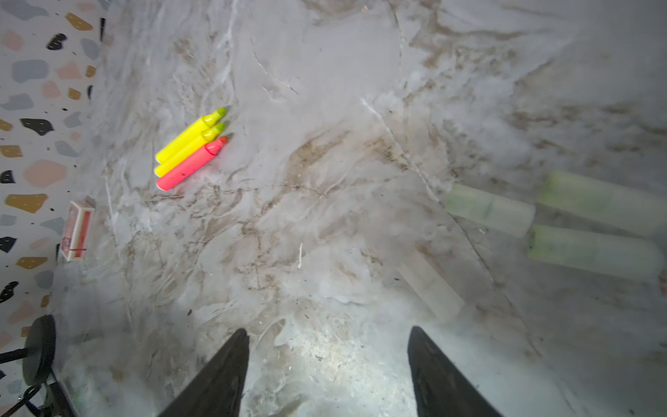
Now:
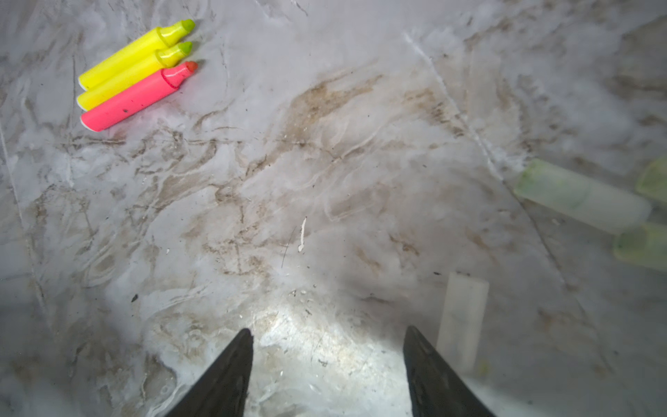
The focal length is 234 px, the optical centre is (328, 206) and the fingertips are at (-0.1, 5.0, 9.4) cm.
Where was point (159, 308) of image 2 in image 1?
[206, 319]
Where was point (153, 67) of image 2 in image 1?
[200, 143]
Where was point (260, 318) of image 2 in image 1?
[273, 323]
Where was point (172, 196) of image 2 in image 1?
[213, 233]
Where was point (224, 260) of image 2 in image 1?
[248, 279]
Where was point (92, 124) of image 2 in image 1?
[163, 186]
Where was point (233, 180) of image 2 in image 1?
[253, 218]
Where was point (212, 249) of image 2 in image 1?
[240, 271]
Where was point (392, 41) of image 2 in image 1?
[353, 105]
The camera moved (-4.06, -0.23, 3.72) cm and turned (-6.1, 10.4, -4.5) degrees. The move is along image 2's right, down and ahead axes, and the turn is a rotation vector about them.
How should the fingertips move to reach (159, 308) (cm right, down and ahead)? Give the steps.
Match in image 1: (206, 319)
Lens distortion: small, but non-square pixels can throw off triangulation
Depth by eye ≈ 17.3 cm
Right of the camera ≈ -12.5 cm
Down from the camera ≈ 7.1 cm
Offset = (right, down, depth) - fingertips = (-12.5, 7.1, 17.3) - (-0.1, 5.0, 9.4) = (-12.4, 2.1, 7.9) cm
Between the fingers? no
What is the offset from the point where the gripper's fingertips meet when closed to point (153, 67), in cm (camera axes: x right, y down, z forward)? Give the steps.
Match in image 1: (200, 143)
Lens distortion: small, but non-square pixels can throw off triangulation
Depth by eye ≈ 17.2 cm
Right of the camera ≈ -12.9 cm
Down from the camera ≈ -9.5 cm
Offset = (right, down, depth) - fingertips = (-12.9, -9.5, 17.2) - (-0.1, 5.0, 9.4) = (-12.8, -14.5, 7.8) cm
Between the fingers? no
